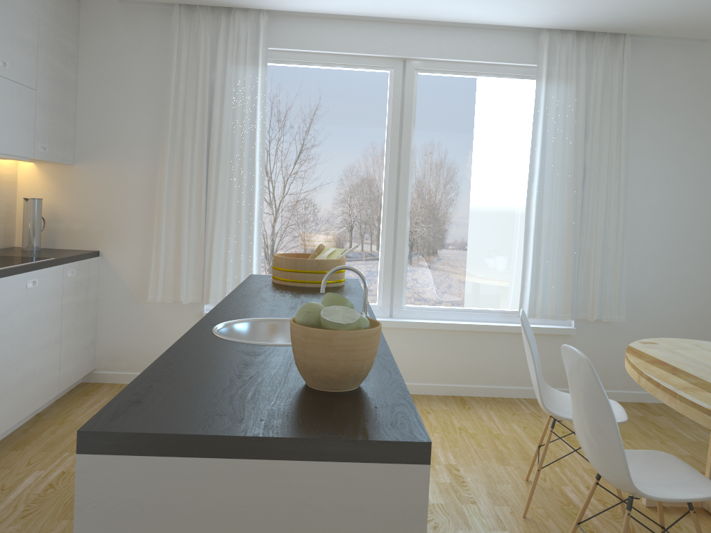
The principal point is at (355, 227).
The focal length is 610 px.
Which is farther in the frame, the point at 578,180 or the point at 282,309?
the point at 578,180

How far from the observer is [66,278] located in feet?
12.6

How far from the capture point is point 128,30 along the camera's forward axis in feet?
14.3

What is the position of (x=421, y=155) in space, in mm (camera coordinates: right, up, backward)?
(494, 541, -4575)

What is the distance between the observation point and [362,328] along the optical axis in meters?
1.35

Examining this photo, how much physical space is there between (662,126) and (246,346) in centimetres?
400

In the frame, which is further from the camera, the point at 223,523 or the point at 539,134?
the point at 539,134

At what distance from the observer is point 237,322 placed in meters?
2.04

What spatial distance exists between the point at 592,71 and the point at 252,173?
2.57 meters

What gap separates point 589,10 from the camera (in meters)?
3.98

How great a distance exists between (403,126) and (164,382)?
136 inches

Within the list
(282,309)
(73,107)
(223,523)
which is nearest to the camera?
(223,523)

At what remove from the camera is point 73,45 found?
14.0ft

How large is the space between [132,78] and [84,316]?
1694mm

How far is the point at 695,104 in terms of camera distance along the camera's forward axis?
15.0ft

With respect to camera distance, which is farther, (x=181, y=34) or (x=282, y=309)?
(x=181, y=34)

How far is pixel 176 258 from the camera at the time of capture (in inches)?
171

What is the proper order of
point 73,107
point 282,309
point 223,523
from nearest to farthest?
point 223,523, point 282,309, point 73,107

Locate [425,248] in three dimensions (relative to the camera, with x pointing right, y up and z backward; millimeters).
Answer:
(528, -153, -4600)

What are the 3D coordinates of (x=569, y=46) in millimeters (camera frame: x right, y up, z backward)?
(1543, 1308, -4440)

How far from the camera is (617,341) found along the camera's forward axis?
4.60m

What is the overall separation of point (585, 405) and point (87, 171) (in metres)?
3.66

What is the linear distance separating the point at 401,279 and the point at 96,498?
3.61 meters
